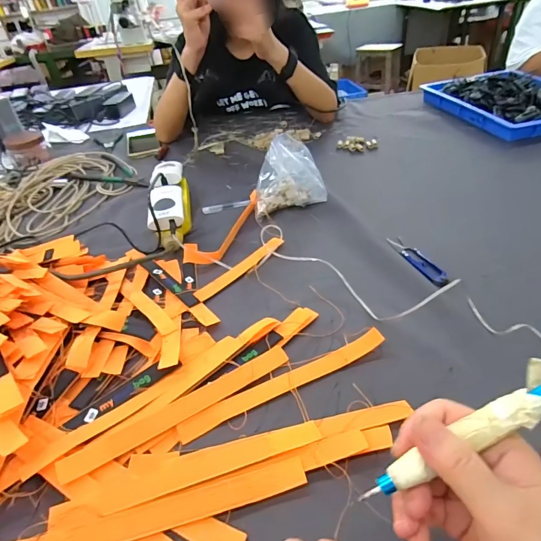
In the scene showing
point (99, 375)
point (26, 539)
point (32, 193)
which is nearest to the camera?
point (26, 539)

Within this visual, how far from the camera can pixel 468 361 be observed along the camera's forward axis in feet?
1.269

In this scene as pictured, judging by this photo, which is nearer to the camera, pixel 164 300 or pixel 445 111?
pixel 164 300

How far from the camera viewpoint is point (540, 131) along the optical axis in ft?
2.493

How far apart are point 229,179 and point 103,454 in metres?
0.551

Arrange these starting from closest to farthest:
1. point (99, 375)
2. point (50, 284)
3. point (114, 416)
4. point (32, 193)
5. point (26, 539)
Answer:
point (26, 539) < point (114, 416) < point (99, 375) < point (50, 284) < point (32, 193)

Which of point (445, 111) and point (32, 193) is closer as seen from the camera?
point (32, 193)

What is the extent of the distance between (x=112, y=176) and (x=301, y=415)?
2.193ft

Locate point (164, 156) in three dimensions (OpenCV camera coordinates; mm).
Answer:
(-245, -263, 875)

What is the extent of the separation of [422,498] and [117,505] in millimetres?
230

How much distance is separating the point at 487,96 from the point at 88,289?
36.26 inches

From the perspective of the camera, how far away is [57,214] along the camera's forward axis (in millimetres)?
706

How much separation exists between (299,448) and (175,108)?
80.7cm

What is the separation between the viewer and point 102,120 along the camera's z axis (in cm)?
111.9

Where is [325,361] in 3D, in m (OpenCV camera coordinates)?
(0.057, 0.093, 0.392)

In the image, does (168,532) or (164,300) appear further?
(164,300)

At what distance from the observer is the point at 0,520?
1.002 feet

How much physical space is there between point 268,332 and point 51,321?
25.3cm

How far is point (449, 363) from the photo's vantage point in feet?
1.255

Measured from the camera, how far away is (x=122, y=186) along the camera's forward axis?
0.775 meters

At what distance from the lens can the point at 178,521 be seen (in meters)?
0.290

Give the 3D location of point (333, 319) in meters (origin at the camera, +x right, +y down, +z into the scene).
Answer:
(0.075, 0.057, 0.449)

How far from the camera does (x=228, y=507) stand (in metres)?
0.294
